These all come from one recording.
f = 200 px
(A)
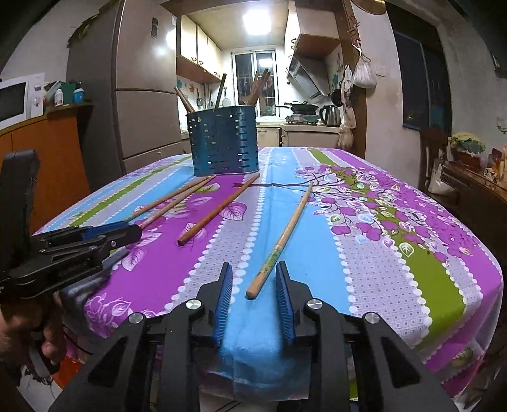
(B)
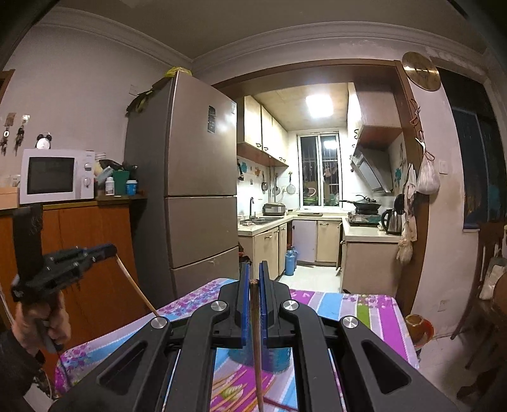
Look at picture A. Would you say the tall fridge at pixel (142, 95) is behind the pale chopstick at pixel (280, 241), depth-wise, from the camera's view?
yep
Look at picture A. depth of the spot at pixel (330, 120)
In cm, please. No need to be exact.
About 150 centimetres.
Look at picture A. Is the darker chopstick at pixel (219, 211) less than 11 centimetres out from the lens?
nope
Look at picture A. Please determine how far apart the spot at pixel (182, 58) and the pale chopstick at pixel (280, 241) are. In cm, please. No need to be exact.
The distance is about 221 centimetres.
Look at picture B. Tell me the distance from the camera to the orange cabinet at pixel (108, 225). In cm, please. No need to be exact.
Depth: 77 centimetres.
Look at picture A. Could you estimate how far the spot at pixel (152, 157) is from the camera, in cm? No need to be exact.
The depth is 93 centimetres.
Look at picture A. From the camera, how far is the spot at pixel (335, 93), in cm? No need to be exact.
117 centimetres or so.
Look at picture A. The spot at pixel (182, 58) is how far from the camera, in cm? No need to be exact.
Estimated at 143 centimetres.
